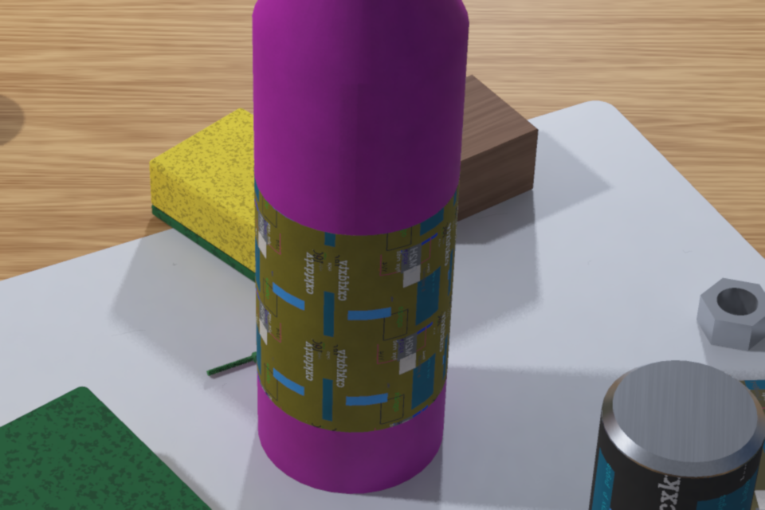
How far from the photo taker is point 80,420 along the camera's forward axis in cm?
99.1

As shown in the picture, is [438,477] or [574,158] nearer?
[438,477]

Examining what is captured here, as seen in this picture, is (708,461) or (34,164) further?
(34,164)

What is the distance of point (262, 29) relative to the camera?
0.883 metres

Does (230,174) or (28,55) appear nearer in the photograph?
(230,174)

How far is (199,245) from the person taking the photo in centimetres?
114.5

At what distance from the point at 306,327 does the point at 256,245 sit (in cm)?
4.2

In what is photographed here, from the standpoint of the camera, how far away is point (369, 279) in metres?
0.931

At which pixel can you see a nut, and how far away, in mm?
(730, 324), 1088 mm

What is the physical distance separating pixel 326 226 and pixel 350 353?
0.070m

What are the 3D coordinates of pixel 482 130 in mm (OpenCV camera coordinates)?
(52, -65, 1159)

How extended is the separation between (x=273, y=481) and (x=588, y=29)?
40.7 cm

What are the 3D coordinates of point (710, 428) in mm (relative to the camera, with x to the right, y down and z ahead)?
(130, 69, 882)

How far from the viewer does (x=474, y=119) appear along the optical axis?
1165mm

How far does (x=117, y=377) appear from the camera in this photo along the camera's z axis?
3.511ft

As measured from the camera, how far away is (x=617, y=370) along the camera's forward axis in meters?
1.083

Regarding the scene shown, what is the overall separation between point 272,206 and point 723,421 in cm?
20.6

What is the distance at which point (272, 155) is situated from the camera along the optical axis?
2.986 feet
